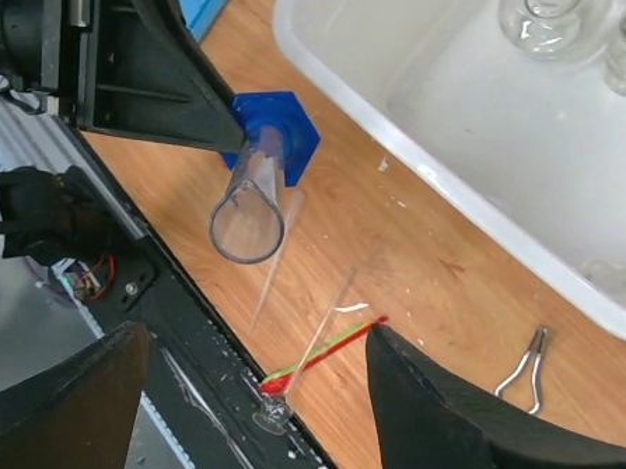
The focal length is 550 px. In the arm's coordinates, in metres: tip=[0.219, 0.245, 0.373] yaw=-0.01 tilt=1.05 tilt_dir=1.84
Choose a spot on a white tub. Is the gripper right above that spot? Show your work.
White tub: pixel (601, 188)
Where the gripper would land: (450, 330)
Error right in the image ≈ 0.122 m
Error up in the image ≈ 0.113 m
Image right, in the arm's axes = (cos(yaw), sin(yaw)) = (cos(-0.01), sin(-0.01)) = (1.000, -0.010)
Image up, in the arm's axes = (-sin(yaw), cos(yaw)) = (0.010, 1.000)
Move = error right × image right + error up × image up = 0.122 × (1.000, -0.010) + 0.113 × (0.010, 1.000) = (0.123, 0.112) m
Goal = tip + move = (0.219, 0.245) + (0.123, 0.112) = (0.342, 0.357) m
Length of the move = √(0.123² + 0.112²) = 0.166 m
Lined up (within 0.02 m)? 0.166 ≥ 0.02, so no
